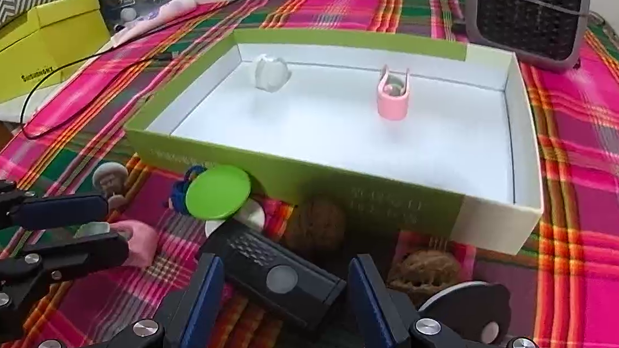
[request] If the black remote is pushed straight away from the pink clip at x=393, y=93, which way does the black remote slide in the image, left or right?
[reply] left
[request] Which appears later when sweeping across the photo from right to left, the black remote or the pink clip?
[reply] the black remote
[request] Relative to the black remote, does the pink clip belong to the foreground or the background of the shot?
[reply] the background
